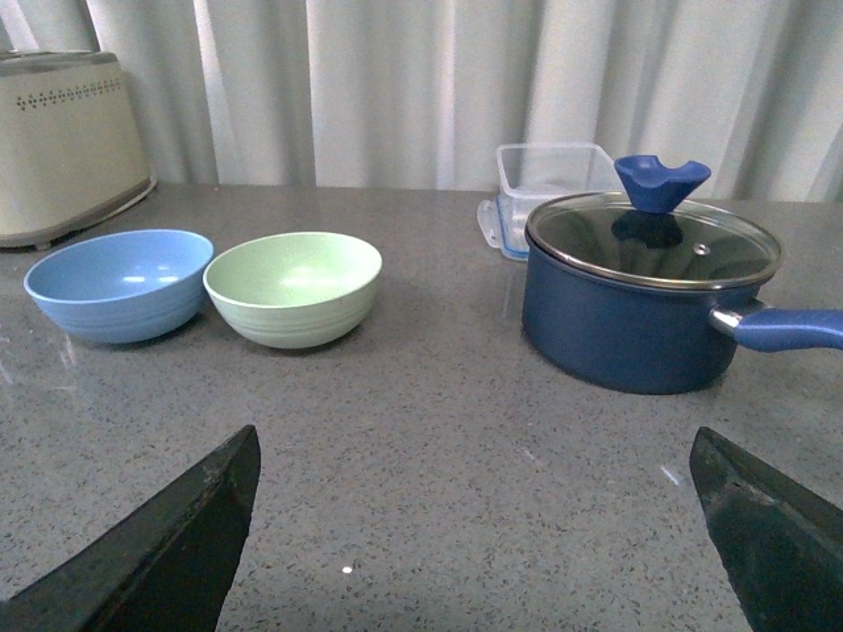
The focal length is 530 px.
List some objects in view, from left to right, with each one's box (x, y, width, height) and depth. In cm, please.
beige toaster: [0, 51, 155, 197]; 58.4 cm
light blue bowl: [24, 229, 189, 115]; 46.2 cm
light green bowl: [203, 232, 179, 117]; 45.8 cm
clear plastic container: [478, 142, 145, 117]; 72.7 cm
blue pot with lid: [522, 155, 321, 239]; 31.0 cm

